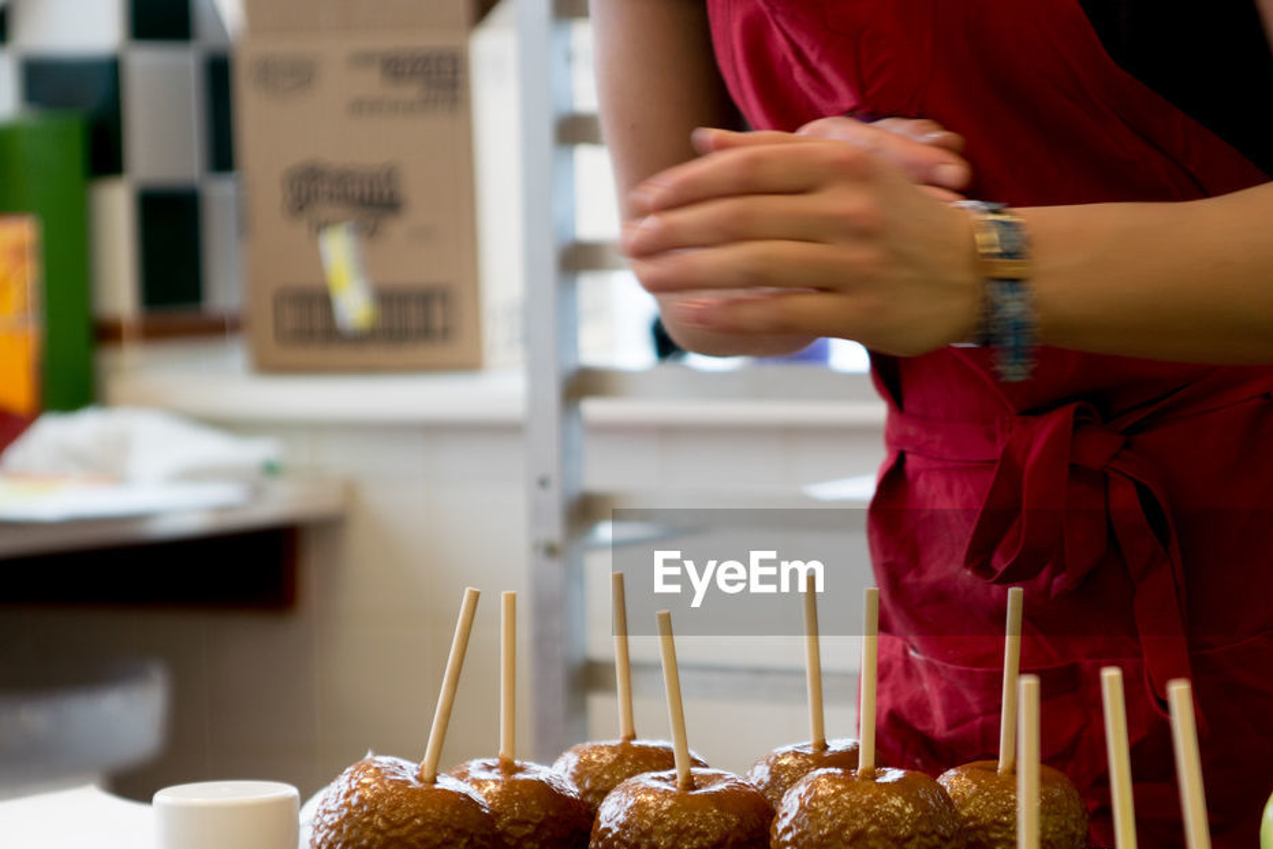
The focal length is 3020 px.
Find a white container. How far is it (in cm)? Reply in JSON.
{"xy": [223, 830], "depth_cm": 153.1}
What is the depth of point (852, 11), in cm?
158.6
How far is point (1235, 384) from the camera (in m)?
1.61
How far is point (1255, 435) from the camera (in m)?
1.61
